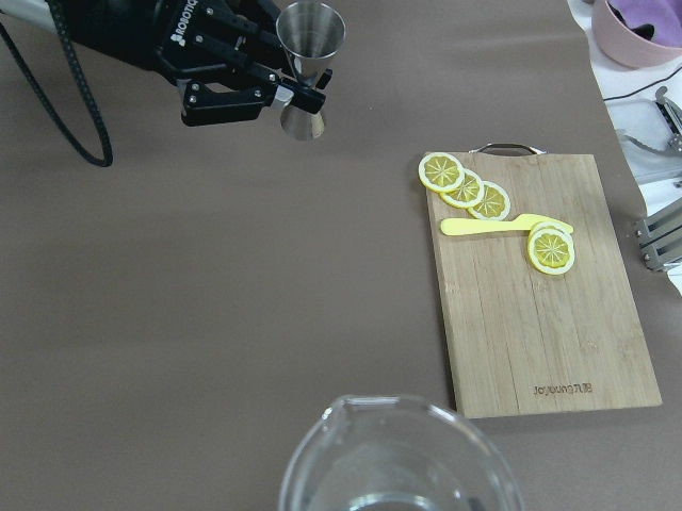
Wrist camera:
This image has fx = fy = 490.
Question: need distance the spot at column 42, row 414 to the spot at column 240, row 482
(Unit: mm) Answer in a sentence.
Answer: The estimated distance from the spot at column 240, row 482 to the spot at column 42, row 414 is 206 millimetres.

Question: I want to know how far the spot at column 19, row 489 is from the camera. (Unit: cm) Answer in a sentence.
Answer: The distance between the lens and the spot at column 19, row 489 is 45.7 centimetres.

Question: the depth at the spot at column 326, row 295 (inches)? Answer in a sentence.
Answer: Measured from the camera, the spot at column 326, row 295 is 22.3 inches away.

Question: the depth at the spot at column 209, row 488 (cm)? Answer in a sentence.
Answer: Looking through the camera, the spot at column 209, row 488 is about 48.0 centimetres away.

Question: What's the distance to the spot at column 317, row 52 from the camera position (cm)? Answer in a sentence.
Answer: Seen from the camera, the spot at column 317, row 52 lies at a depth of 37.3 centimetres.

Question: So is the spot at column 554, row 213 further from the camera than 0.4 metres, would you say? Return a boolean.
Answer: true

